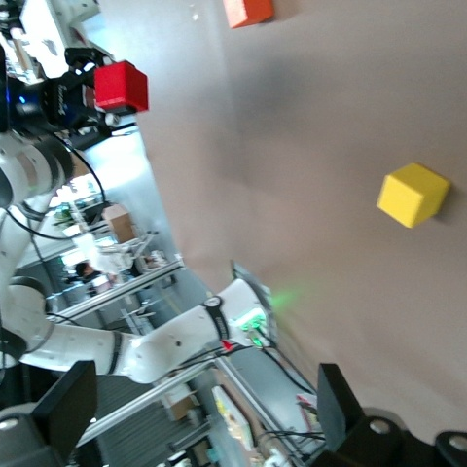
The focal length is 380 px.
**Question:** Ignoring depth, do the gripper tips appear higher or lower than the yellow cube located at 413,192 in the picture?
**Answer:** lower

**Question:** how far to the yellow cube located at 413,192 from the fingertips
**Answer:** around 34.1 cm

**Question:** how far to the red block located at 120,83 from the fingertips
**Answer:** around 39.9 cm

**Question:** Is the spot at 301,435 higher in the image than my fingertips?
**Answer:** no

